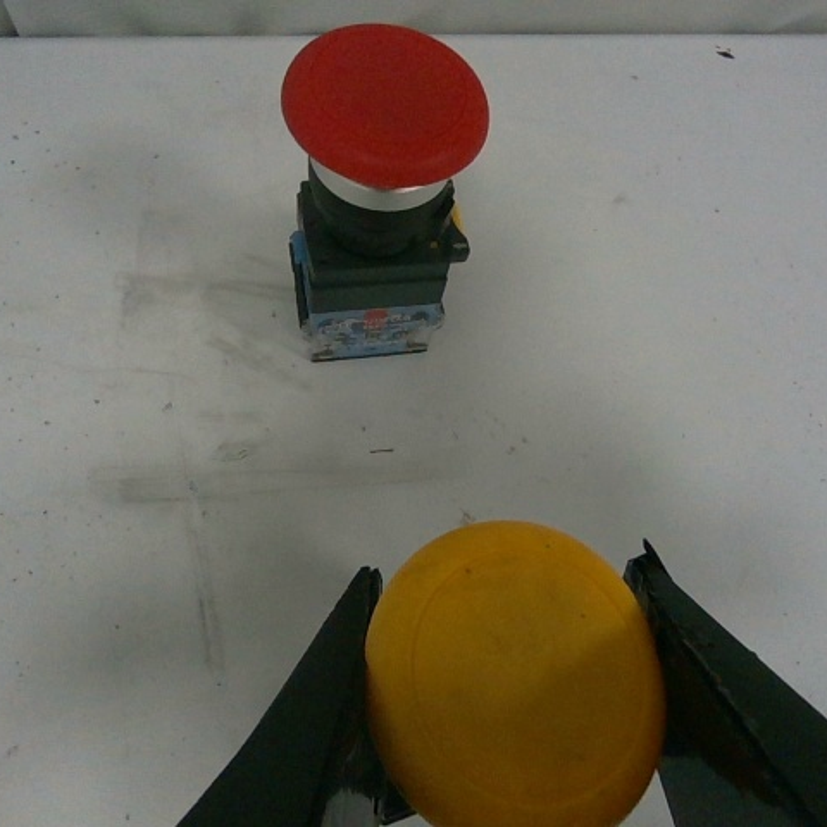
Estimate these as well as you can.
1. Trading the positions of the yellow cap located at (x=516, y=688) and the red button located at (x=381, y=102), which of them, the yellow cap located at (x=516, y=688) or the red button located at (x=381, y=102), moves to the left?
the yellow cap
2. Compared with the red button located at (x=381, y=102), does the yellow cap located at (x=516, y=688) have more room between it and the photo's top edge?
yes
3. From the viewpoint of someone looking back toward the camera, is the yellow cap located at (x=516, y=688) left of the red button located at (x=381, y=102)?
yes
